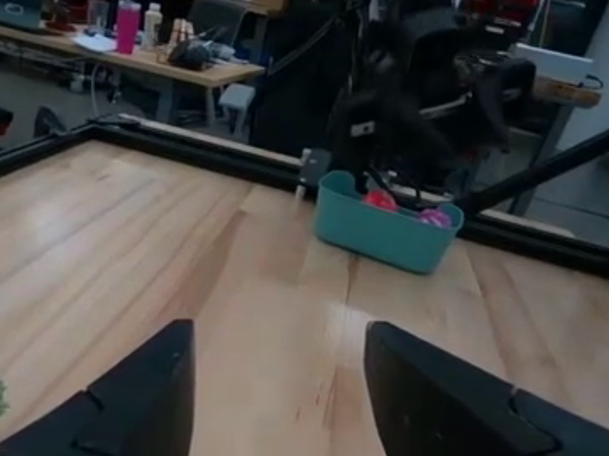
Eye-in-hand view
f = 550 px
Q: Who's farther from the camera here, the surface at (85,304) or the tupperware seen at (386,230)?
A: That's the tupperware seen at (386,230).
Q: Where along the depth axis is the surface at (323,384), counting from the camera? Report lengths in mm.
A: The surface at (323,384) sits about 380mm away.
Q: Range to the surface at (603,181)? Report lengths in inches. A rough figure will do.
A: It's 212in away.
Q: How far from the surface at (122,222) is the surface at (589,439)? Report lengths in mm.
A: Best guess: 518mm.
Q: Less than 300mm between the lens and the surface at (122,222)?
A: No
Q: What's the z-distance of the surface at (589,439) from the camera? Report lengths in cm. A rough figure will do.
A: It's 6cm away.
